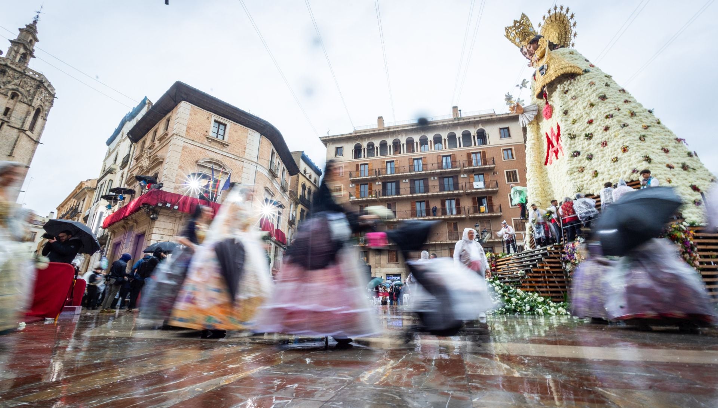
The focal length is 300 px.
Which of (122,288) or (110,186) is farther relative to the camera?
(110,186)

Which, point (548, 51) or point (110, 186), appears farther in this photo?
point (110, 186)

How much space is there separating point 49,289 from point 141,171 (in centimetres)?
1671

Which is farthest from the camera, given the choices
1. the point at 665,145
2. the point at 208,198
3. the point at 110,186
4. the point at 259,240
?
the point at 110,186

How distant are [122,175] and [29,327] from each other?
74.5 feet

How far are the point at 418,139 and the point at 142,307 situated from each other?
103 ft

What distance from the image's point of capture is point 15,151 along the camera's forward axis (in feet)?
101

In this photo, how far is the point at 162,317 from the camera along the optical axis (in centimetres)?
350

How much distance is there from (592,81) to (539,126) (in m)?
2.67

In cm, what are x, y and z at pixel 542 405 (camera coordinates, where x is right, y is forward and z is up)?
(68, 111, -75)

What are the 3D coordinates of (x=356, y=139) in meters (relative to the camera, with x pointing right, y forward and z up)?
(-0.32, 33.78, 7.34)

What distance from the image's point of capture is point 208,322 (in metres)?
3.27

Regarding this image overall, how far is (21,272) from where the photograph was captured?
2.70 m

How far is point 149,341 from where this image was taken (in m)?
2.89

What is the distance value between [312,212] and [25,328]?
4.17m

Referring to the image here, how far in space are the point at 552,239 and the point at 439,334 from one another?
31.0ft

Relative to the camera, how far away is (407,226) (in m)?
3.01

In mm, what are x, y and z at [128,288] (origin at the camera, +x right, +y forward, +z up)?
(-7106, 9219, -2615)

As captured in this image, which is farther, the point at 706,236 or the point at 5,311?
the point at 706,236

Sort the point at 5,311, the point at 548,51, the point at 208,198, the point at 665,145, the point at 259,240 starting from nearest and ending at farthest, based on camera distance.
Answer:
the point at 5,311, the point at 259,240, the point at 665,145, the point at 548,51, the point at 208,198

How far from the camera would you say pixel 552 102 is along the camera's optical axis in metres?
11.4

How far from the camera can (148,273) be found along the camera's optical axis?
7.74m

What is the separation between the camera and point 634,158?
27.4ft
